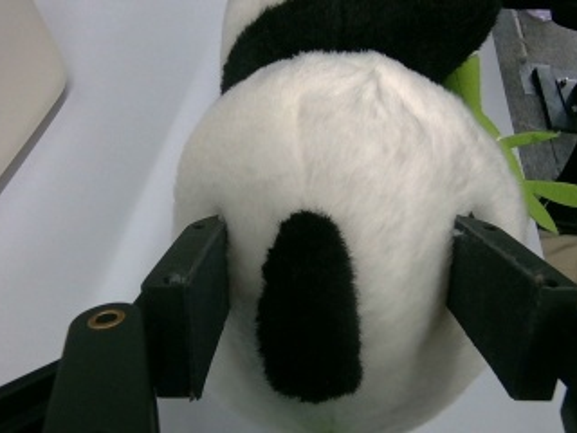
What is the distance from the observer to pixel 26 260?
0.222m

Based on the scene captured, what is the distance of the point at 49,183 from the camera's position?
0.250 meters

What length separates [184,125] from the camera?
0.907 feet

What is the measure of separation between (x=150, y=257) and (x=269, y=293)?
158 mm

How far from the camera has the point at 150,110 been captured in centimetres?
28.4

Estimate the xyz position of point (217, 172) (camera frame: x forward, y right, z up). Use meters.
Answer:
(0.091, -0.016, 0.010)

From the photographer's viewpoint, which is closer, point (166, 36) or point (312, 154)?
point (312, 154)

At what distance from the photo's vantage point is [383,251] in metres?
0.078

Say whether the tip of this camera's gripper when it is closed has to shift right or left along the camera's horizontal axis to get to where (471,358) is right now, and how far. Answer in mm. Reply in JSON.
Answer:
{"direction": "right", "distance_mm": 32}

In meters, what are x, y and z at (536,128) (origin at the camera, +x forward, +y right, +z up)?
(1.214, 0.794, 0.280)

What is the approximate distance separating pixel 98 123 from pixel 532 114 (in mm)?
1380

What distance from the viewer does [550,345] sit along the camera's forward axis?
0.064m

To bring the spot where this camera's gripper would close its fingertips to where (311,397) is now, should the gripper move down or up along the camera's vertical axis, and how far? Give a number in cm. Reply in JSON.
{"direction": "down", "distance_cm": 3.3}

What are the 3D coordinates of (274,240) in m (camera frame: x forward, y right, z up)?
(0.081, -0.003, -0.005)

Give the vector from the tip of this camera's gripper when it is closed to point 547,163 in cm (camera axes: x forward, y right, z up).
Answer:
(100.5, 75.0, 16.5)

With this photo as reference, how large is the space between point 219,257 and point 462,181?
0.187 ft

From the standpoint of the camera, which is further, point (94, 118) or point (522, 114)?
point (522, 114)

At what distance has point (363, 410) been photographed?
0.293 feet

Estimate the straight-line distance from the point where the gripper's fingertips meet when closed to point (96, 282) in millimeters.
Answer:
159

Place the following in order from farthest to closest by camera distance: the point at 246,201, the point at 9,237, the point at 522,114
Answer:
1. the point at 522,114
2. the point at 9,237
3. the point at 246,201

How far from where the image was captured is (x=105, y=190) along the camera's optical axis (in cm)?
24.8

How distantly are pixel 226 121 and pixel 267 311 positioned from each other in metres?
0.044

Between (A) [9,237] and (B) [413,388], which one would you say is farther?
(A) [9,237]

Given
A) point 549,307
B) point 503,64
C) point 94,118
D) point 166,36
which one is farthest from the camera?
point 503,64

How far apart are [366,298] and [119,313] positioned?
4.6cm

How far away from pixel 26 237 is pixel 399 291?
0.751 ft

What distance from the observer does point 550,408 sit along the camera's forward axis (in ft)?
0.587
